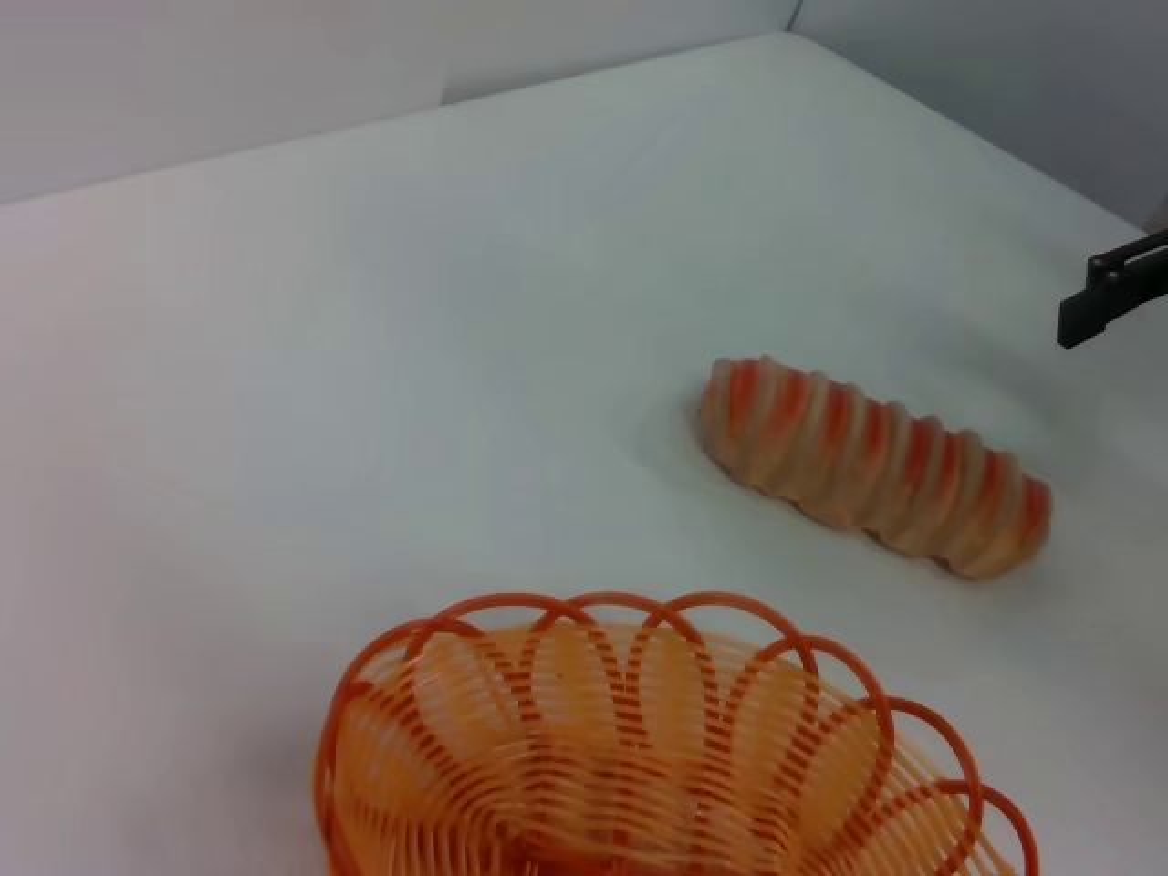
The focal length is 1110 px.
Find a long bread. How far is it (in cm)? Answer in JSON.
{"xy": [876, 464], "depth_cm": 40.9}
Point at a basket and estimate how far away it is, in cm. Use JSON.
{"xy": [676, 750], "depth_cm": 31.5}
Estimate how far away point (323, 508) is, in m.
0.359
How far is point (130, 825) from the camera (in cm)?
26.6
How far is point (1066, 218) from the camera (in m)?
0.740
